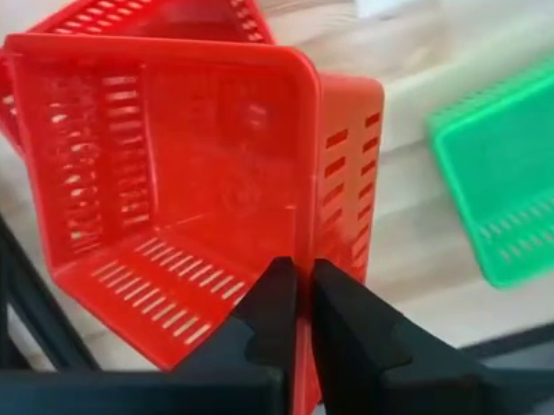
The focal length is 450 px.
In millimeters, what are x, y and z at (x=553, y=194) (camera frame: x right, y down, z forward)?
(190, -9, 314)

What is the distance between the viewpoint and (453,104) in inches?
11.69

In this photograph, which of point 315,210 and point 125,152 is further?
point 125,152

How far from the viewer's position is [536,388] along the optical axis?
0.118 ft

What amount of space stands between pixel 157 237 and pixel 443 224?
227 mm

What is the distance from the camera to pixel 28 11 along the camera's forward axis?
0.873 ft

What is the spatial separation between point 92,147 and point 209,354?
13.7 cm

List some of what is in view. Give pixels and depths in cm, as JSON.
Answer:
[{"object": "red basket", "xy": [161, 195], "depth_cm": 19.7}]

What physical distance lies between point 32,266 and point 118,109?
0.206 meters

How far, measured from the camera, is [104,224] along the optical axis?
185 mm

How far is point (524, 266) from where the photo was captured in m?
0.276

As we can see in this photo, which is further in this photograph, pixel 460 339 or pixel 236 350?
pixel 460 339

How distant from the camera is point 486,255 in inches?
10.98

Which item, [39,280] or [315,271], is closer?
[315,271]

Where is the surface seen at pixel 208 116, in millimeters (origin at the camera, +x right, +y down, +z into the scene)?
(-27, -35, 172)

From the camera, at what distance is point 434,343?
0.066 m

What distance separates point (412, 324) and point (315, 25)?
247mm

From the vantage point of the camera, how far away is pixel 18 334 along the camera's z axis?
0.345 meters
